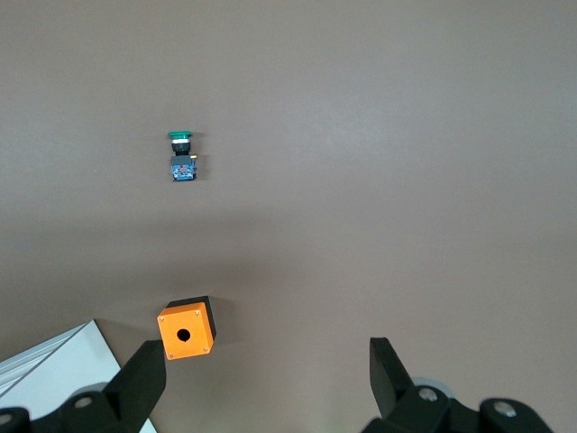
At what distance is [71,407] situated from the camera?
10.2 cm

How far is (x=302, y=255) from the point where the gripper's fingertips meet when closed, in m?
0.453

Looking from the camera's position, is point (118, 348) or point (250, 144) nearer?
point (250, 144)

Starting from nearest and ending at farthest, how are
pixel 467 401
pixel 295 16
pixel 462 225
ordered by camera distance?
pixel 295 16 < pixel 462 225 < pixel 467 401

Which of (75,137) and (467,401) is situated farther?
(467,401)

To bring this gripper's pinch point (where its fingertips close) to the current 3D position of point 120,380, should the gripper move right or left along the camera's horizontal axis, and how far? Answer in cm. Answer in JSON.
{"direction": "left", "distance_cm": 4.7}

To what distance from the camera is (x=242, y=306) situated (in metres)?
0.629

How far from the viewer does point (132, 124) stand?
0.576 meters

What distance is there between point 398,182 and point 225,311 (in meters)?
0.380

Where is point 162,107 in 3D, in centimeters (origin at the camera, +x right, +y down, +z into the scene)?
(-21.1, -18.2, 57.3)

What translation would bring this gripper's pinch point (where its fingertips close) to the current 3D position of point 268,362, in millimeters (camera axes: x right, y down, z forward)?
(-31, 208, 483)

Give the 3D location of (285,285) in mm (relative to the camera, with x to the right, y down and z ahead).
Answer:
(-9, 121, 624)

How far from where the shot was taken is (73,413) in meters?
0.099

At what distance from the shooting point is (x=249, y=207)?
0.601m

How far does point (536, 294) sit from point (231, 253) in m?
0.561

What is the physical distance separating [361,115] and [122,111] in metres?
0.396

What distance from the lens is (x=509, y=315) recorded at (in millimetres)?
638

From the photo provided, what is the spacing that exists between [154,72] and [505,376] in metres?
0.835

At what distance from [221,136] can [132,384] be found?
50.5 centimetres

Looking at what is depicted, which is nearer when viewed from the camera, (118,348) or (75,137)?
(75,137)

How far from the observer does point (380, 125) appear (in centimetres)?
58.3

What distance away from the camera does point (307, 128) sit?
582 mm

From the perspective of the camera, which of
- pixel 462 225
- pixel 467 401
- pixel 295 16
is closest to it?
pixel 295 16

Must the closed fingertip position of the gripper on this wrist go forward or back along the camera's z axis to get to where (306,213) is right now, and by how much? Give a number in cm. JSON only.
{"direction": "forward", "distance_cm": 44.0}

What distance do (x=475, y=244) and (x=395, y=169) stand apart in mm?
200

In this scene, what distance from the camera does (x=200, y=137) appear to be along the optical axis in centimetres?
58.2

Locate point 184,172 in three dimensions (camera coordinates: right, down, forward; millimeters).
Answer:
(-172, -73, 563)
